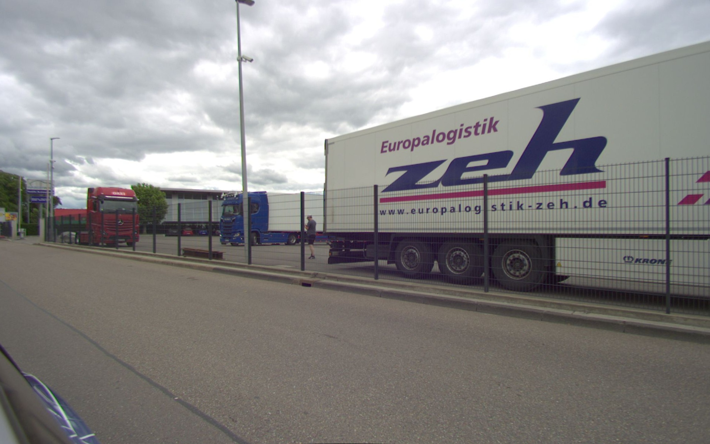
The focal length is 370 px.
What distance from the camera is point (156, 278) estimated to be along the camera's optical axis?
1080cm

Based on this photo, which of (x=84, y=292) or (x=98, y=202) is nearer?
(x=84, y=292)

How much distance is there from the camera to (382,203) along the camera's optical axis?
28.4 ft

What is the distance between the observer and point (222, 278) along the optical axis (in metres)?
10.7

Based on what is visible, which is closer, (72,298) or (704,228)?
(704,228)

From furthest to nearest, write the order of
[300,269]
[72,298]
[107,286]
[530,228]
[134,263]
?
[134,263] → [300,269] → [107,286] → [72,298] → [530,228]

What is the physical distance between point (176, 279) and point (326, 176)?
5211 millimetres

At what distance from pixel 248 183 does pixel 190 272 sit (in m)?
3.47

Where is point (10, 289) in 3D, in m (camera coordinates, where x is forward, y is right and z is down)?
(9.23, -8.48, 1.68)

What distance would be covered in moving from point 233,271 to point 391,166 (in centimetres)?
566

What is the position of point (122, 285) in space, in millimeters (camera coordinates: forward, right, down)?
(9705, -5973, 1648)

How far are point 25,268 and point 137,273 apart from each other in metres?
6.20

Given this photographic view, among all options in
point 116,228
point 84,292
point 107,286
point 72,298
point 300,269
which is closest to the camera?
point 72,298

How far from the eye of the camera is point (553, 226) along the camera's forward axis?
692 centimetres

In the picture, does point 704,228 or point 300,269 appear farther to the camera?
point 300,269

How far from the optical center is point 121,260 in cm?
1714

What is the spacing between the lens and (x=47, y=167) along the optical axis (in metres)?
33.6

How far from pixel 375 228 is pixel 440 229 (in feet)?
6.48

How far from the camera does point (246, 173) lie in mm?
12750

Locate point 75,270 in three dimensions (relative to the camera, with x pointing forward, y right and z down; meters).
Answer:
(13.33, -9.89, 1.75)

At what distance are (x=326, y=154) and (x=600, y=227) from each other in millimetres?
7476

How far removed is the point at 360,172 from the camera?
34.2 feet

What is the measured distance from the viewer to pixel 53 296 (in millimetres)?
8057
